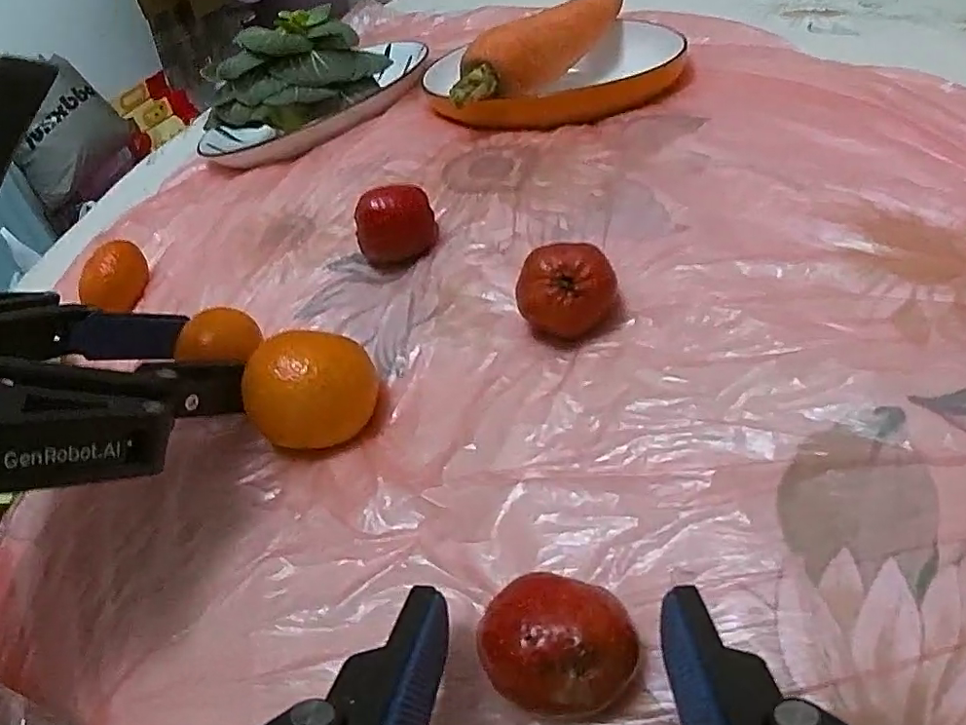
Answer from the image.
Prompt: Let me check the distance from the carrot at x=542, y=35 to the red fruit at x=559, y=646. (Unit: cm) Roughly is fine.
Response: 33

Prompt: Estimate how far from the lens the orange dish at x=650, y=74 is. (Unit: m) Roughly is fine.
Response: 0.28

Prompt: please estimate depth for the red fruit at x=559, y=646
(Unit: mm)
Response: 108

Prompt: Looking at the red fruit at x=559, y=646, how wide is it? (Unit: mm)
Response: 33

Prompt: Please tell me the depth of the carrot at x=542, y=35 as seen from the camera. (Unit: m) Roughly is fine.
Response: 0.29

